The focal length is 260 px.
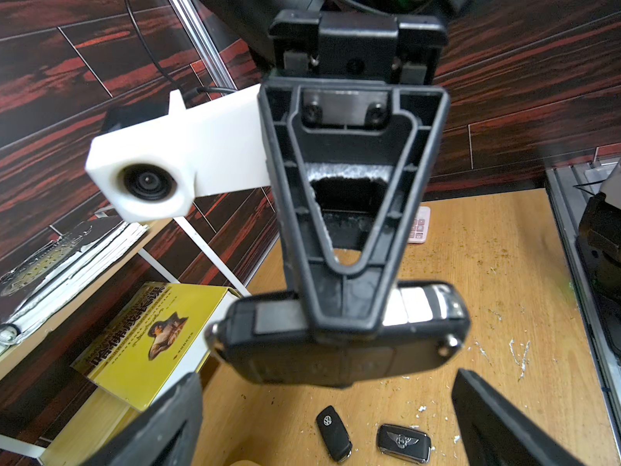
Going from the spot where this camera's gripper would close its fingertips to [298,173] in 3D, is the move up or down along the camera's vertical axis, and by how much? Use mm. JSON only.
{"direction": "up", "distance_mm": 68}

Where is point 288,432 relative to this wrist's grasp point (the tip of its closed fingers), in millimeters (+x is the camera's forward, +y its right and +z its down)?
(320, -40, 246)

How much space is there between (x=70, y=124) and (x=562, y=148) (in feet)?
3.10

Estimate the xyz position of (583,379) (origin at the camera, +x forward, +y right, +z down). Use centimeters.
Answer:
(30.2, 33.9, 17.0)

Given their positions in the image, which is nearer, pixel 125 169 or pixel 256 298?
pixel 256 298

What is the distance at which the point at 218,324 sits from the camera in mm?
69

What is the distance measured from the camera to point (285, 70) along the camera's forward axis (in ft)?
0.33

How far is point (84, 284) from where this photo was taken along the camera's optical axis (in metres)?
0.28

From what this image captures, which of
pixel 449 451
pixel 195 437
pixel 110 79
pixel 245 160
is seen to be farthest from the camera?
pixel 110 79

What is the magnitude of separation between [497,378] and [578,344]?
0.11 meters

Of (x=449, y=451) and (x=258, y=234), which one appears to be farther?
(x=258, y=234)

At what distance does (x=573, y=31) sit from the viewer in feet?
1.35

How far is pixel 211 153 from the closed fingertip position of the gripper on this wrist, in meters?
0.10

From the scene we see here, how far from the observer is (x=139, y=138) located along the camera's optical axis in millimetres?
104

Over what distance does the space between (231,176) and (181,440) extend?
9.6 centimetres

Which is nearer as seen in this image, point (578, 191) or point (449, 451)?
point (449, 451)

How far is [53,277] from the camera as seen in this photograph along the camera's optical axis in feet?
0.91

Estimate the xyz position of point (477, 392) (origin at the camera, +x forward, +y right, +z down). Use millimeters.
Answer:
(75, 50, 45)

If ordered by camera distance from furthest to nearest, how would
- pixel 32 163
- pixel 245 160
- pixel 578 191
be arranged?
pixel 578 191 > pixel 32 163 > pixel 245 160

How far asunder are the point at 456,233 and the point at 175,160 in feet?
1.89

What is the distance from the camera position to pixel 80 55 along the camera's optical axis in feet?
1.65

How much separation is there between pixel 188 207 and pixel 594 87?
0.69 metres

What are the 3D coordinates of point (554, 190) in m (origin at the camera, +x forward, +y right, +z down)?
(0.508, 0.500, -0.081)

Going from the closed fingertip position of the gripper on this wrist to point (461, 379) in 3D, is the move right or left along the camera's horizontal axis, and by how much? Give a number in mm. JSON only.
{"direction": "right", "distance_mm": 45}

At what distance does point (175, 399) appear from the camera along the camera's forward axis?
8.8 cm

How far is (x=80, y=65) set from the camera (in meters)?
0.50

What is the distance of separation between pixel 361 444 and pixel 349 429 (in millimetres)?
26
